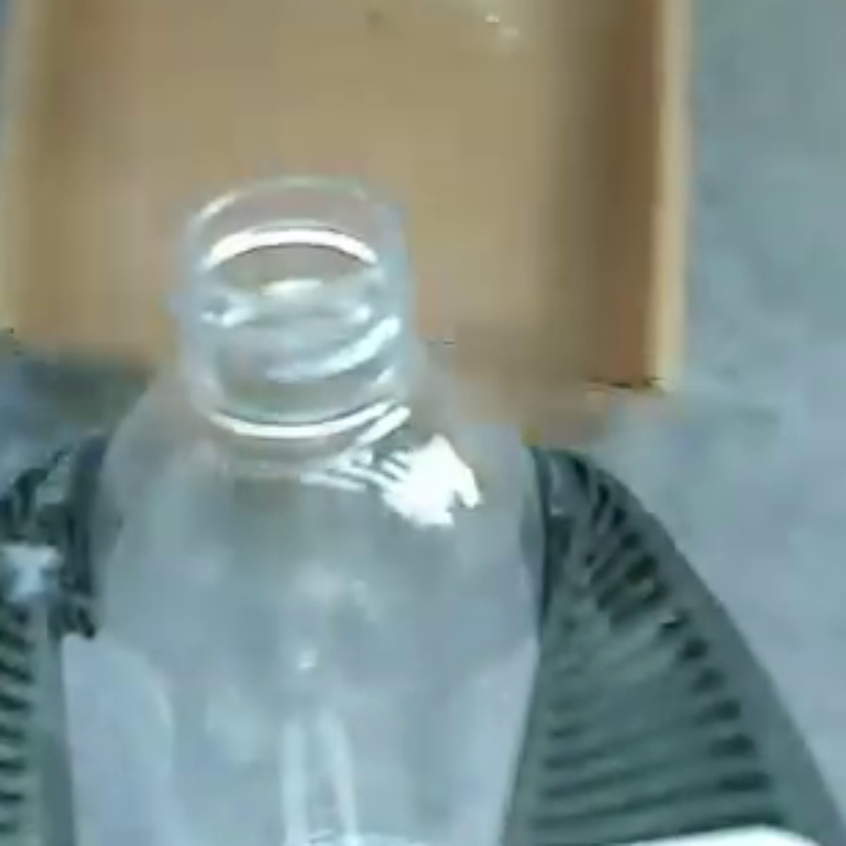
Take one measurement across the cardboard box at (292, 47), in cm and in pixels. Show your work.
Actual size ≈ 15.4 cm
Endpoints: (2, 25), (683, 77)
Size in pixels = √((683 - 2)² + (77 - 25)²) = 683 px
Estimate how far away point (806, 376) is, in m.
0.305
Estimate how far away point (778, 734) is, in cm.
8.6
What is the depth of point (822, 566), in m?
0.295
